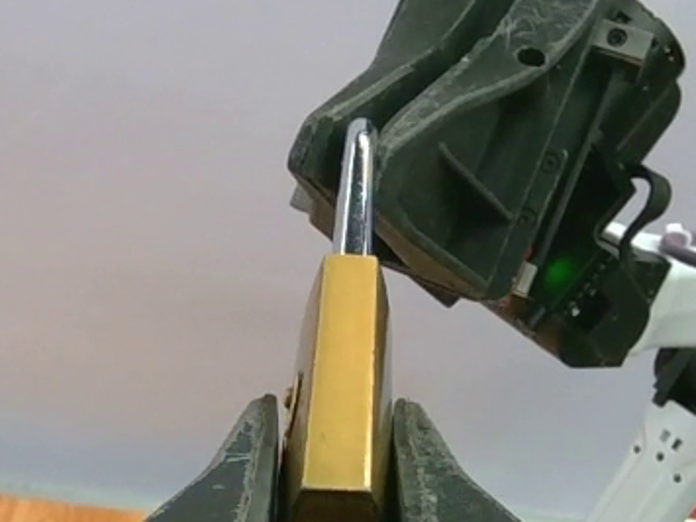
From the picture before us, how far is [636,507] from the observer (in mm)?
586

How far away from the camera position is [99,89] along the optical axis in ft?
2.41

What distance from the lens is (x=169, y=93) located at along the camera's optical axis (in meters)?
0.74

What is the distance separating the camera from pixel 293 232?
2.633 ft

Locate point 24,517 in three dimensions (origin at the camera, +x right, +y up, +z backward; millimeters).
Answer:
(-308, -243, -789)

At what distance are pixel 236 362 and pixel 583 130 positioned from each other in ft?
2.15

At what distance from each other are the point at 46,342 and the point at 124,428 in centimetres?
12.4

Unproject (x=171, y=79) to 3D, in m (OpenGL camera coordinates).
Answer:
(-0.151, 0.154, -0.735)

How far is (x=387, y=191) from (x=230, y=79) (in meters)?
0.58

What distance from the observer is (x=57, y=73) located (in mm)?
726

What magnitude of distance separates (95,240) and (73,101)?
13.0 cm

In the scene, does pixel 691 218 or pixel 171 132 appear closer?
pixel 171 132

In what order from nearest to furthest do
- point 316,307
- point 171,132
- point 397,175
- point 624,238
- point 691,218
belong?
1. point 316,307
2. point 397,175
3. point 624,238
4. point 171,132
5. point 691,218

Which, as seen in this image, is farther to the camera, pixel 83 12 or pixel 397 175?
pixel 83 12

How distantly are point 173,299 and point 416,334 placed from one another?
24.5 cm

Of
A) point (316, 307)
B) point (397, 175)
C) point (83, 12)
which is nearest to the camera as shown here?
point (316, 307)

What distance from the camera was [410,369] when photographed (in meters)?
0.88

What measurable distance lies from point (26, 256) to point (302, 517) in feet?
2.47

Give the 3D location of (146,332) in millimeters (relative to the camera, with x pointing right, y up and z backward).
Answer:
(-199, -71, -834)

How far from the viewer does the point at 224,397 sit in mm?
873

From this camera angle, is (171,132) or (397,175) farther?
(171,132)

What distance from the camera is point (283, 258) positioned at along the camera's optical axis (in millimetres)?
812

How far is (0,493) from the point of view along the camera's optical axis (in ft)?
2.83
